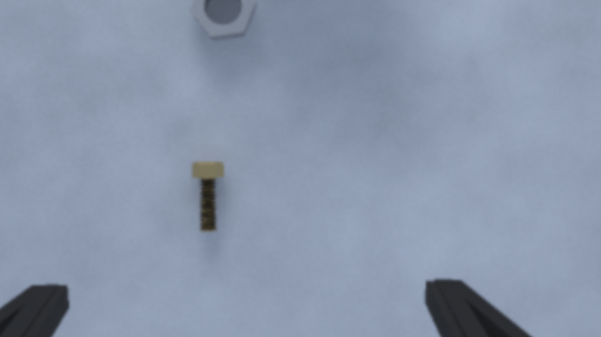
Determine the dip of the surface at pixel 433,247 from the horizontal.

approx. 0°

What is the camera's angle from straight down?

approx. 3°

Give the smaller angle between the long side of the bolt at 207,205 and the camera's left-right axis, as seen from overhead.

approx. 89°

